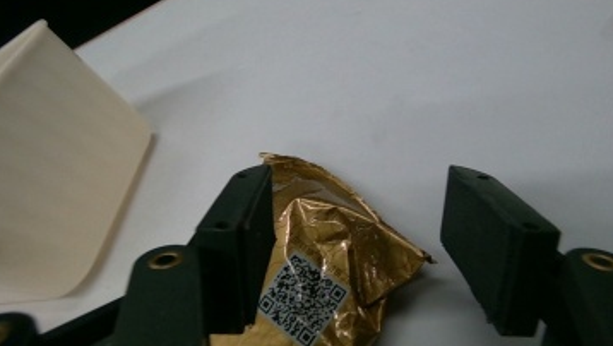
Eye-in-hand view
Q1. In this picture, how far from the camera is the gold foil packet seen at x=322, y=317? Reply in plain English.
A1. 10.9 centimetres, roughly.

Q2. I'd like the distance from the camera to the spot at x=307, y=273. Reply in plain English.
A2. The camera is 10.2 centimetres from the spot at x=307, y=273.

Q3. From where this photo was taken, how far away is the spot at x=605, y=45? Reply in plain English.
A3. It's 12.8 centimetres away.

